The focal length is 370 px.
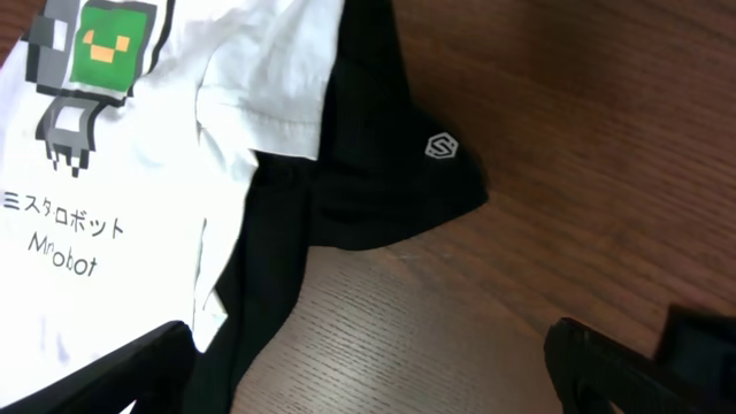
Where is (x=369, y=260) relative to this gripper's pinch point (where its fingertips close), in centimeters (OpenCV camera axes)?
(0.0, 0.0, 14.2)

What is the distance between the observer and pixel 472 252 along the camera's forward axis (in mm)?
228

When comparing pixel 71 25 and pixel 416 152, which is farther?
pixel 71 25

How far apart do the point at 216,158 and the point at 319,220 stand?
6.9cm

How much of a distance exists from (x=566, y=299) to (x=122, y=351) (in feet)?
0.729

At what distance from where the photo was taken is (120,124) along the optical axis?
0.735ft

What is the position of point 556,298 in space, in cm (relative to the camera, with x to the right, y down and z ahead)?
(11.0, 5.4, 22.1)

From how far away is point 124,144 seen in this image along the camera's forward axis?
0.225 m

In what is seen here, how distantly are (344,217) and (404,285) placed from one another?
57mm

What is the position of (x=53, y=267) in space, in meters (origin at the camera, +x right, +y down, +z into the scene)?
(-0.218, 0.041, 0.254)

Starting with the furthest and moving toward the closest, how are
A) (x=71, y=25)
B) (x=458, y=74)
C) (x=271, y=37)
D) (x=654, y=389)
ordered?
(x=71, y=25)
(x=458, y=74)
(x=271, y=37)
(x=654, y=389)

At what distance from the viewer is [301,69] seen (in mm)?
212

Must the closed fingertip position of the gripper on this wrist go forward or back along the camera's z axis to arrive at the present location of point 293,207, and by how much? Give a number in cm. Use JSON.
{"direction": "forward", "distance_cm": 13.0}

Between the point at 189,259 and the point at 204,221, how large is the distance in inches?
1.06

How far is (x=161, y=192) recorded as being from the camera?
0.227 meters

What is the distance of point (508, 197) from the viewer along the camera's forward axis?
225mm

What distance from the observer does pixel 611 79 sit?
0.217m

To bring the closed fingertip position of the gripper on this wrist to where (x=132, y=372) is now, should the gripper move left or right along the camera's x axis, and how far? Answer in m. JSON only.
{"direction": "left", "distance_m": 0.045}

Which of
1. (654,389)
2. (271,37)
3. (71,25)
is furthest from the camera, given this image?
(71,25)

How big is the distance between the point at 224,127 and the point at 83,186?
11.7 cm

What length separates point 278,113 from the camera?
0.204 metres

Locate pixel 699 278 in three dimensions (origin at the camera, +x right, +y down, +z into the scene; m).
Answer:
(0.186, 0.040, 0.209)

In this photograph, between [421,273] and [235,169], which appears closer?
[235,169]

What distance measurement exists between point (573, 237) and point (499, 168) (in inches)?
2.32

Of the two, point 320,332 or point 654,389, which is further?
point 320,332

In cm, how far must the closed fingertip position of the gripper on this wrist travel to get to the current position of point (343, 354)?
15.7

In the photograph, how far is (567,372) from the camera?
8.5cm
